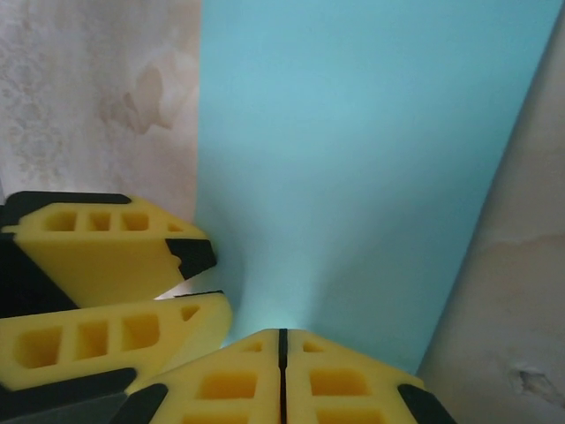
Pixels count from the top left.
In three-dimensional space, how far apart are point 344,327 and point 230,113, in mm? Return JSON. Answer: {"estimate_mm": 74}
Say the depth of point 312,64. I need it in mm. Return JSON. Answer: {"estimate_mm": 87}
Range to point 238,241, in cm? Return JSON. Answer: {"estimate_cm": 12.3}
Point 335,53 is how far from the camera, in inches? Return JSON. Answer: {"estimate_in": 3.2}
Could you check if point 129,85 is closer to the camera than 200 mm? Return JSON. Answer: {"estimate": true}
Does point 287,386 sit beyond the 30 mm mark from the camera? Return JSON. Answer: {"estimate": true}
